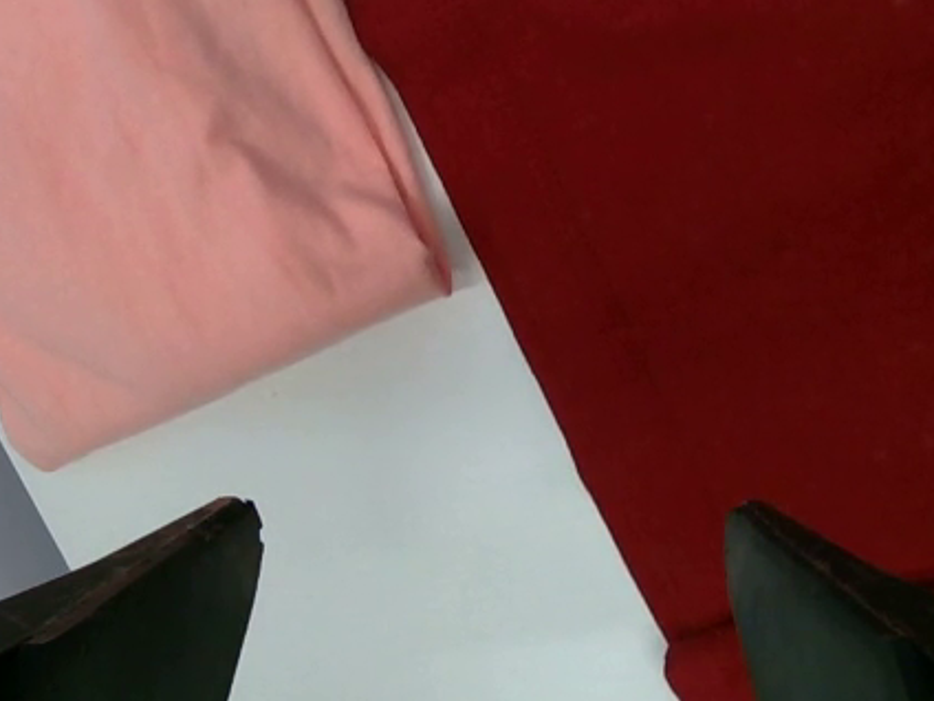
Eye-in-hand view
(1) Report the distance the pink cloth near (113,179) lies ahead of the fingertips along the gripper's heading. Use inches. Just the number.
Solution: 4.9
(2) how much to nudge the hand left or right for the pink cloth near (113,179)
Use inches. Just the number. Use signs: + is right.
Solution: -4.3
